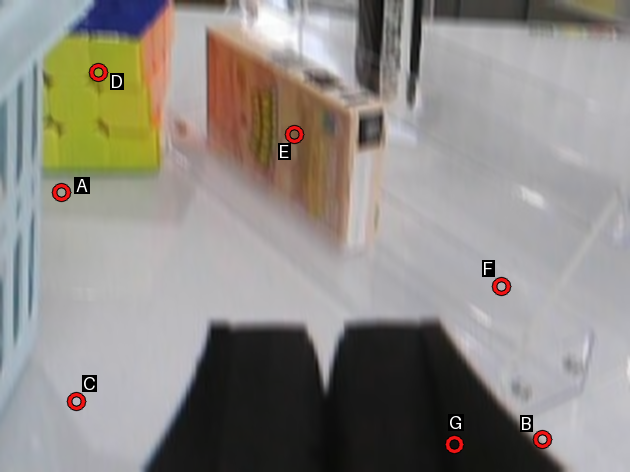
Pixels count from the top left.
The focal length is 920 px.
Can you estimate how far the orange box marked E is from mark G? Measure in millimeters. Approximately 425 millimetres.
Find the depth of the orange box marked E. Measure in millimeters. Approximately 507 millimetres.
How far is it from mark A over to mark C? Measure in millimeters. Approximately 189 millimetres.
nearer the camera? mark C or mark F Mark C.
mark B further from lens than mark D No.
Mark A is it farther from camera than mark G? Yes.
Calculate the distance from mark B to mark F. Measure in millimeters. Approximately 112 millimetres.
